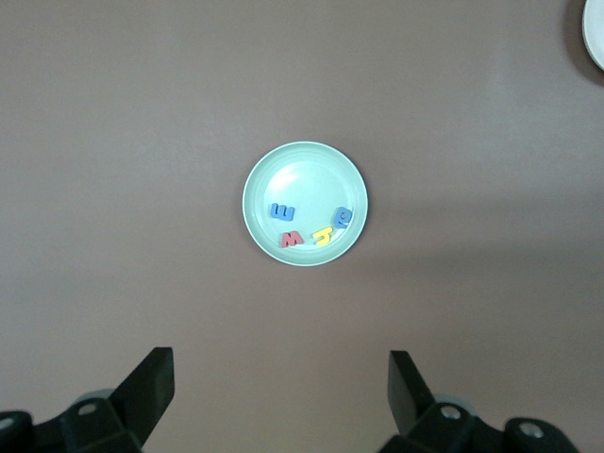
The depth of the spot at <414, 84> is fifty-seven centimetres.
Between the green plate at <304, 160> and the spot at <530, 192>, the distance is thirty-seven centimetres.
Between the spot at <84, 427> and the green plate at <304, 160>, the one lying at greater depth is the green plate at <304, 160>.
